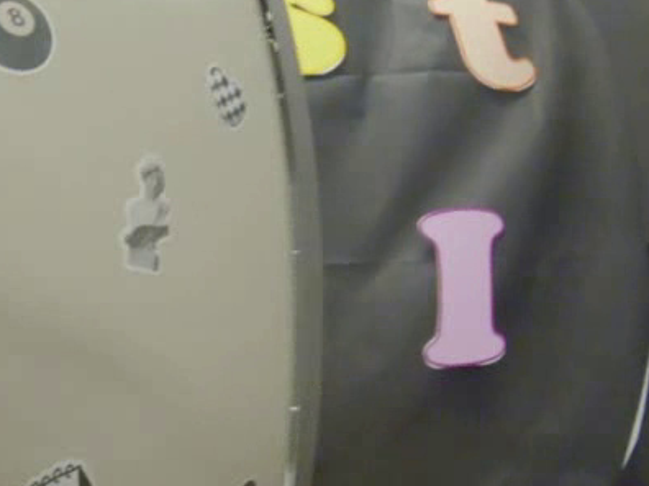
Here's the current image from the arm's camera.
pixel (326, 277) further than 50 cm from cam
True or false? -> True
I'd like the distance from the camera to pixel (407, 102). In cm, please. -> ~88.8 cm
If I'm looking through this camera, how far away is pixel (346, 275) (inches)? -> ~34.6 in
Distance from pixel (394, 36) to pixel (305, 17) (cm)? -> ~15.6 cm
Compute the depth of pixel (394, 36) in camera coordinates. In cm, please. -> ~89.1 cm
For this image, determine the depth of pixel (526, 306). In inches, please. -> ~34.9 in
